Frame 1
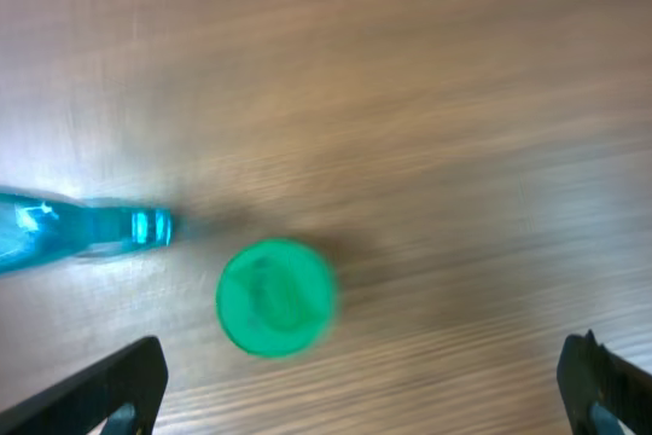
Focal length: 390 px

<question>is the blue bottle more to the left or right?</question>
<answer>left</answer>
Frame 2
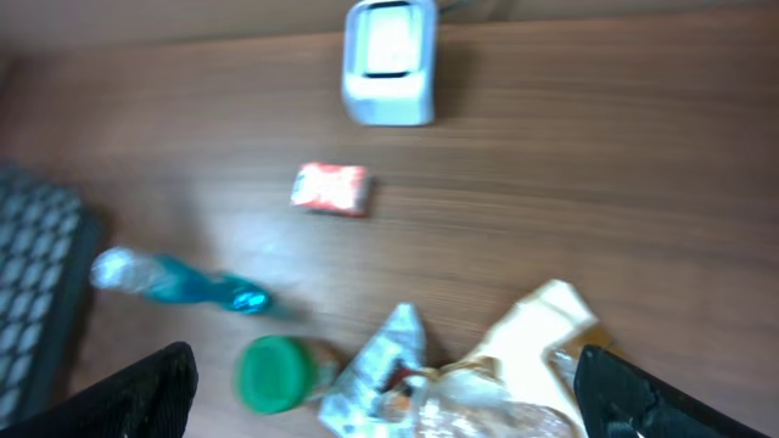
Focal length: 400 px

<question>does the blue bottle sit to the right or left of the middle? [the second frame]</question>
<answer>left</answer>
